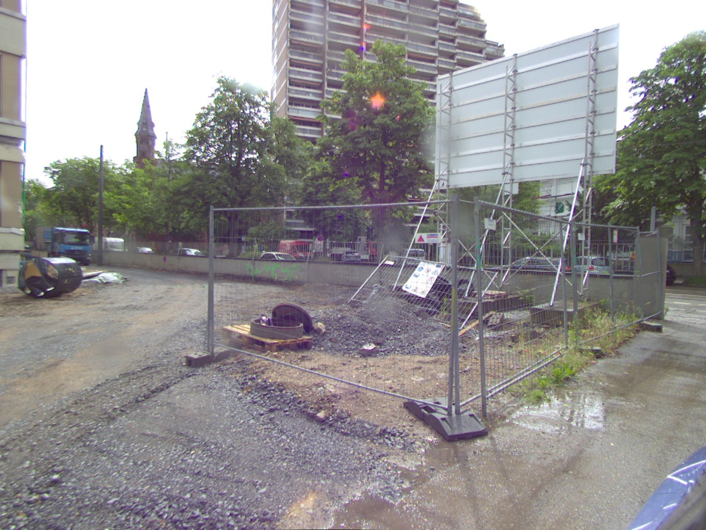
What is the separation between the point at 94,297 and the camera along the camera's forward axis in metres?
12.9

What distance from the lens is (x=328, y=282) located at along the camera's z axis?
17.9 metres

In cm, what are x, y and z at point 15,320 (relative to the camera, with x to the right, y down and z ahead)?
(-677, 108, 846)

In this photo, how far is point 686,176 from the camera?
964 inches

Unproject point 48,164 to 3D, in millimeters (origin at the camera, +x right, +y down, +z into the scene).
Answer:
(-35308, -11244, 48853)

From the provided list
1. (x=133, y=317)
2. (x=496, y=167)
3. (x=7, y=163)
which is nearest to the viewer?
(x=133, y=317)

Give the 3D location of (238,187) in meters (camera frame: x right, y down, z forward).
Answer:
(-7.29, -4.75, 27.63)

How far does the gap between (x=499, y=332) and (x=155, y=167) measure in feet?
117

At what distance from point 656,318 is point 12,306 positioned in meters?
15.3

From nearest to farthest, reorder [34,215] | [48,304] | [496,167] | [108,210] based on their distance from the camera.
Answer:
[48,304] < [496,167] < [108,210] < [34,215]

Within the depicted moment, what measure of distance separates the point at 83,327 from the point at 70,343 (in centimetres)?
154

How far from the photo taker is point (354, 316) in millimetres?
7224

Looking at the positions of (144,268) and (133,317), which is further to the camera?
(144,268)

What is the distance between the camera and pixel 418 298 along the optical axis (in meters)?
11.4

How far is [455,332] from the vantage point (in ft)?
27.3

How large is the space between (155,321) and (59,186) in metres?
49.9

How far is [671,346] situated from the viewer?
7.43 metres

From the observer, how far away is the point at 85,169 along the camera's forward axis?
165 ft

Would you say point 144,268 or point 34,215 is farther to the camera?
point 34,215

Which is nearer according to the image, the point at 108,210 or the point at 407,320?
the point at 407,320

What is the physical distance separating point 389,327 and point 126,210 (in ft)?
112

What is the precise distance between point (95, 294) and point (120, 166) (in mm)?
42813

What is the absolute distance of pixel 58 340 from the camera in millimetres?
6930
